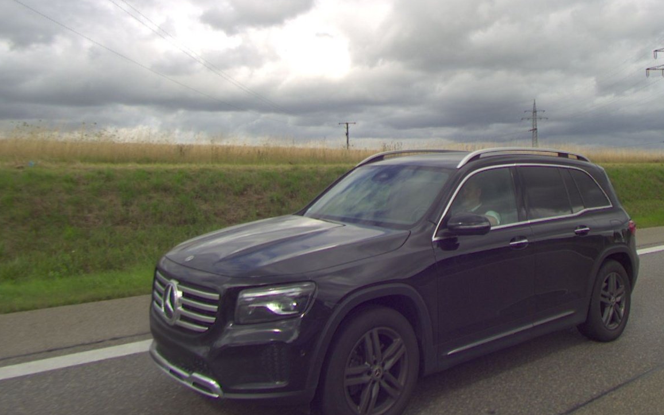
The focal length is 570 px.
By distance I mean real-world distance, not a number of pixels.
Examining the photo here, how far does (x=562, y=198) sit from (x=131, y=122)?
44.1 ft

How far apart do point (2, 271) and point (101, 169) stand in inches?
125

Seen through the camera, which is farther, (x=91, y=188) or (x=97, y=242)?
(x=91, y=188)

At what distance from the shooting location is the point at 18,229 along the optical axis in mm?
9292

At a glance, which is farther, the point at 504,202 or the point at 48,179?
the point at 48,179

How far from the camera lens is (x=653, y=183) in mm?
23273

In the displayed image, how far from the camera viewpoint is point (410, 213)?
5609 millimetres

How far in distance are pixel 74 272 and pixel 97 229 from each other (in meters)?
1.25

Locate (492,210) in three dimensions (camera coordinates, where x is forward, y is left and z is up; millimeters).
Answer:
(4057, -1163, -21)

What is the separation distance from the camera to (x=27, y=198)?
9.65m

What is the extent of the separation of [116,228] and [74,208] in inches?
30.0

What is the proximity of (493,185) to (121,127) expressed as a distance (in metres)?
13.0

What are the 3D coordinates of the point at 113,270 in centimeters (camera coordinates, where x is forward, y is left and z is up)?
(909, 333, -92)

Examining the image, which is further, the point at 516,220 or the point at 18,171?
the point at 18,171

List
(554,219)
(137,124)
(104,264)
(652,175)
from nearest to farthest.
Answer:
(554,219) → (104,264) → (137,124) → (652,175)

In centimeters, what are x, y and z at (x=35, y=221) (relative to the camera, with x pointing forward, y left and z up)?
(951, 475, -20)

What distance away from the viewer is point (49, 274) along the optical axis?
8597 millimetres

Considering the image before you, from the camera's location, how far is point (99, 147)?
13748 mm

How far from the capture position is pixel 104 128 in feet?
50.0

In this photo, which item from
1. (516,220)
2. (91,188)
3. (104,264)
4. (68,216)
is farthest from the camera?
(91,188)

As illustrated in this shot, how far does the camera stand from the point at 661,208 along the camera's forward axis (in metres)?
20.6

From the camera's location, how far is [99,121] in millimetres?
16464

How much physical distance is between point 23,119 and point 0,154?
12.2 ft
